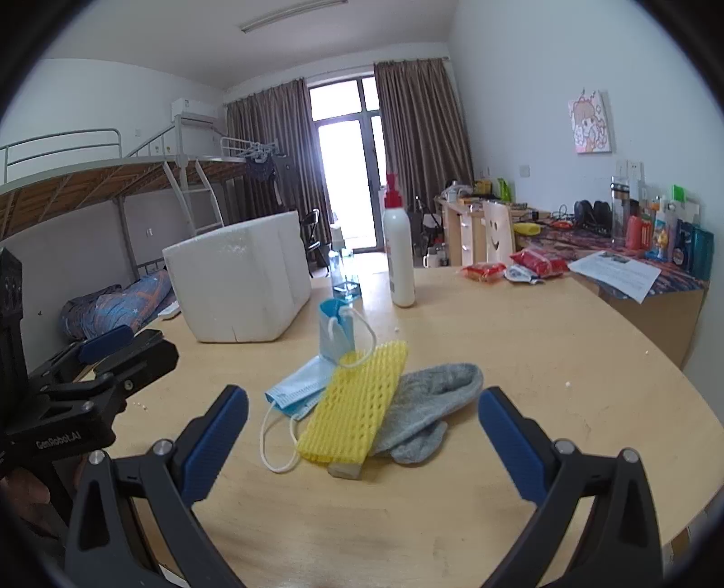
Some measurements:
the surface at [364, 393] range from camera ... 20 cm.
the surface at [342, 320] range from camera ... 24 cm.
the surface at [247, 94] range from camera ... 297 cm.
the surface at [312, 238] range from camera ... 316 cm.
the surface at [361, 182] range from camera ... 355 cm.
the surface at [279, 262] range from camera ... 38 cm.
